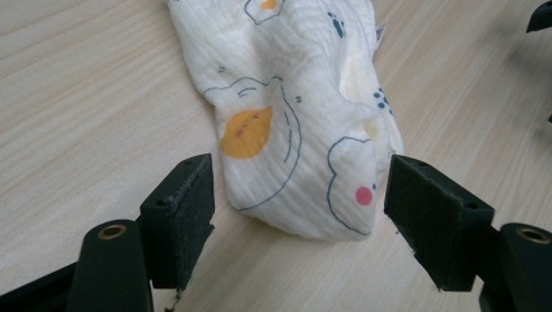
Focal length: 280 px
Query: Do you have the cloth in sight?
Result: yes
